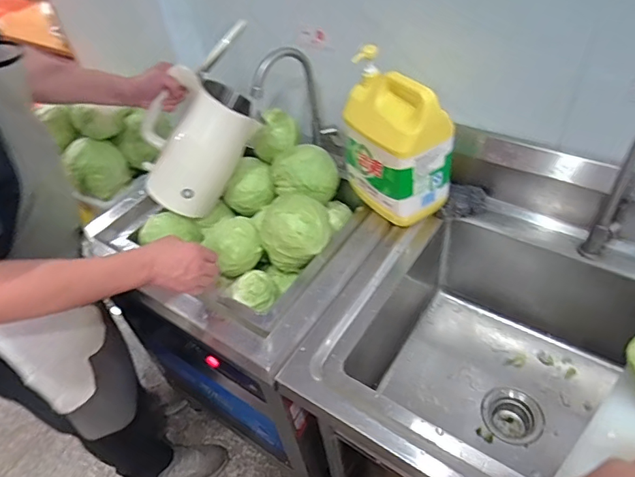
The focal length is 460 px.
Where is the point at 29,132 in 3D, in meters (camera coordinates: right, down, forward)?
(-0.448, -0.164, 0.720)

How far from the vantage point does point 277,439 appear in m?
1.057

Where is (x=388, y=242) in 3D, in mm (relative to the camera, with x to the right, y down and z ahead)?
(141, 7, 918)

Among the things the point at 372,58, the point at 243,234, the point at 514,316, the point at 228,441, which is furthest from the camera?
the point at 228,441

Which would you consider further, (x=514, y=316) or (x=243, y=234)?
(x=514, y=316)

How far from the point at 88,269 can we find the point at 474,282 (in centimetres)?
78.1

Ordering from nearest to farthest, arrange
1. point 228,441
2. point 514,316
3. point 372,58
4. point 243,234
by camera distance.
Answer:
1. point 372,58
2. point 243,234
3. point 514,316
4. point 228,441

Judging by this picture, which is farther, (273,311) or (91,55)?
(91,55)

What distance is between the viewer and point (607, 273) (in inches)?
33.70

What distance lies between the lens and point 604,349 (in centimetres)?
94.6

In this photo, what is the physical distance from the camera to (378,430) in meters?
0.656

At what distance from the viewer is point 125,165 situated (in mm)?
1192

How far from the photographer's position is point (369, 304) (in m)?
0.814

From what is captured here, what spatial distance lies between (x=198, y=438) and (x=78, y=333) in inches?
30.65

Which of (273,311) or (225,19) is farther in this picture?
(225,19)

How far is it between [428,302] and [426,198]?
31.7 centimetres

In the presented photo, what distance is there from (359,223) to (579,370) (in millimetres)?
539

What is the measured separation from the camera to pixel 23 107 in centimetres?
71.9

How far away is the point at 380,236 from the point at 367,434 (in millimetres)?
396

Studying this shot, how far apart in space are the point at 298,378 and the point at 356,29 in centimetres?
81.8

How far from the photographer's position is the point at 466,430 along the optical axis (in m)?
0.890

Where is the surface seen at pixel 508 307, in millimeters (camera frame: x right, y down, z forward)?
(425, 153, 1026)

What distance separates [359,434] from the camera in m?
0.666
